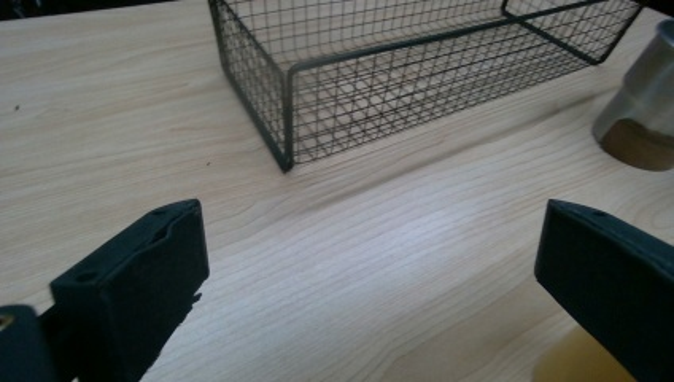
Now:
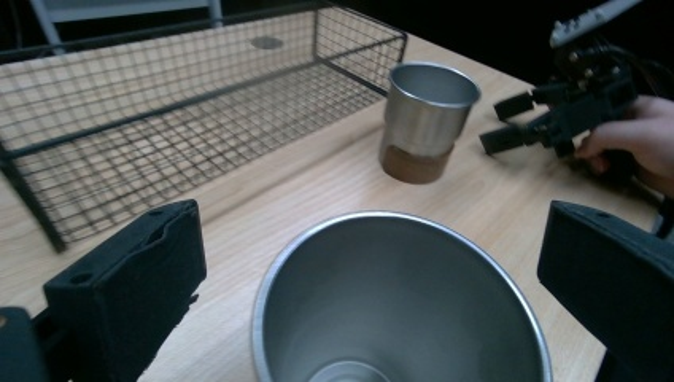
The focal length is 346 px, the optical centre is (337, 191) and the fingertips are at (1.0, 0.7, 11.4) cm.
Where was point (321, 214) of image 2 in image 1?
[534, 182]
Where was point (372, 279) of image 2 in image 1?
out of view
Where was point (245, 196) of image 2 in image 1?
[449, 149]
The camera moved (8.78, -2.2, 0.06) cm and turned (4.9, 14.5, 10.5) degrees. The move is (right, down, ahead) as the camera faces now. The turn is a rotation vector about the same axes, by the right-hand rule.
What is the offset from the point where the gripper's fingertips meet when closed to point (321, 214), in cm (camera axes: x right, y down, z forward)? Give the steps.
Same point in image 1: (534, 182)
Lens distortion: small
Corrected for the turn = (534, 182) rotated by (-4.9, -14.5, -10.5) degrees = (429, 186)
Parallax in x = 429 - 321 = 108 px
Pixels from centre = 429 - 337 = 92 px
Depth = (focal length · move right - pixels from centre · move ahead) / parallax = (346 · 8.78 - 92 · 0.06) / 108 = (3037.88 - 5.52) / 108 = 3032.36 / 108 = 28.1 cm
Right of the camera = (x - centre x) · depth / focal length = (321 - 337) · 28.1 / 346 = -1.3 cm
Down from the camera = (y - centre y) · depth / focal length = (214 - 191) · 28.1 / 346 = 1.9 cm
Offset = (right, down, depth) - fingertips = (-1.3, 1.9, 28.1) - (1.0, 0.7, 11.4) = (-2.3, 1.2, 16.7) cm
Between the fingers? no
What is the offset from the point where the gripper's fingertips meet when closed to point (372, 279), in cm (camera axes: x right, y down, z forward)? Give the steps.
Same point in image 1: out of view, so can't triangulate
Depth by eye ≈ 15.6 cm
Right of the camera = (x - centre x) · depth / focal length = (372 - 337) · 15.6 / 346 = 1.6 cm
Down from the camera = (y - centre y) · depth / focal length = (279 - 191) · 15.6 / 346 = 4.0 cm
Offset = (right, down, depth) - fingertips = (1.6, 4.0, 15.6) - (1.0, 0.7, 11.4) = (0.6, 3.3, 4.2) cm
Between the fingers? no
